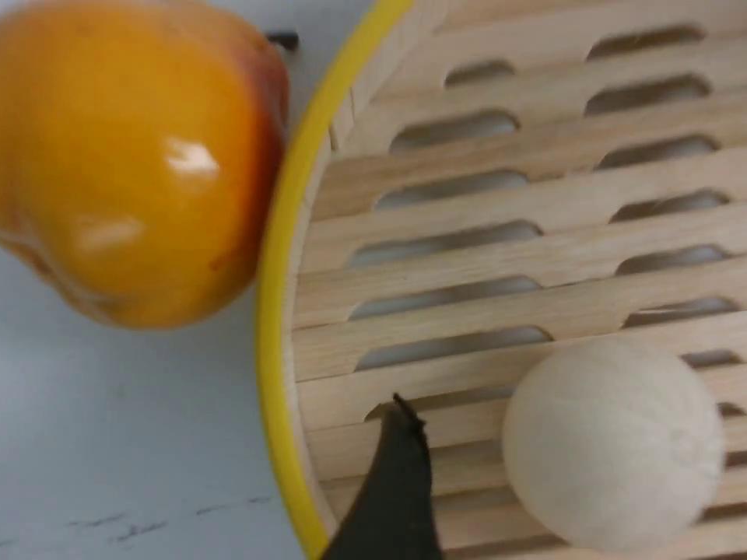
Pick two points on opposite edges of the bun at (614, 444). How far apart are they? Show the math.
Real size ≈ 5.4 cm
Edge pixels: (501, 444), (725, 444)
Size in pixels = 725 − 501 = 224 px
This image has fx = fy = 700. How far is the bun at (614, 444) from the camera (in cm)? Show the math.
Depth = focal length × real size / size in pixels = 700 × 5.4 / 224 = 16.9 cm
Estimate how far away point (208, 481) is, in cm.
23.1
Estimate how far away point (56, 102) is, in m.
0.152
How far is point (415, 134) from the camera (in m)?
0.196
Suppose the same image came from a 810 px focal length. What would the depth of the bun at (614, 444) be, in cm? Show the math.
Depth = focal length × real size / size in pixels = 810 × 5.4 / 224 = 19.5 cm
